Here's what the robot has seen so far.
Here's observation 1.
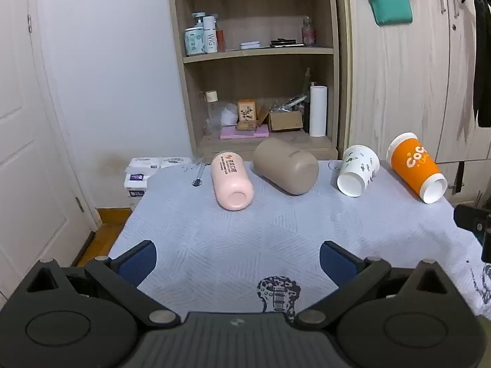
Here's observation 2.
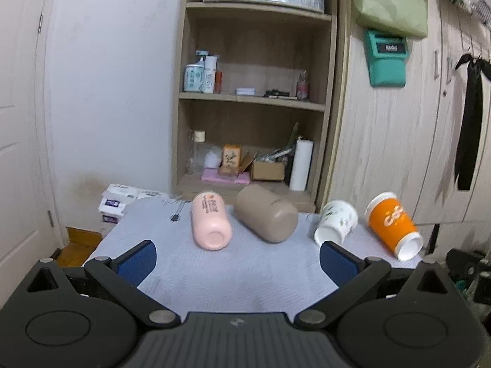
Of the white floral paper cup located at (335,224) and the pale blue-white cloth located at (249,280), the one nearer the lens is the pale blue-white cloth.
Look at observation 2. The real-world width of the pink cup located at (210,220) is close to 6.0 centimetres.
